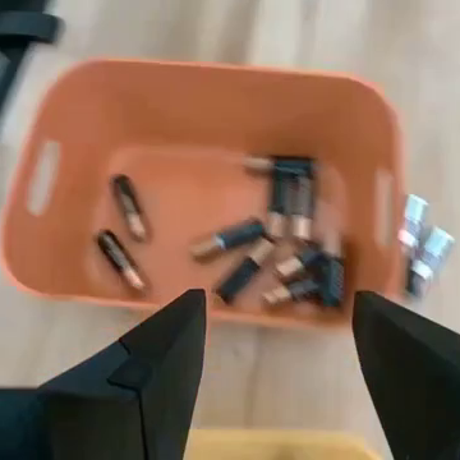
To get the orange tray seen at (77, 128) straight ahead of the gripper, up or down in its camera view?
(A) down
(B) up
B
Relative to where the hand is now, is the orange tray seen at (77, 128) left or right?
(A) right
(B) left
B
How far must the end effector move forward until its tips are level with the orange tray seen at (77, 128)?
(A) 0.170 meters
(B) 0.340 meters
A
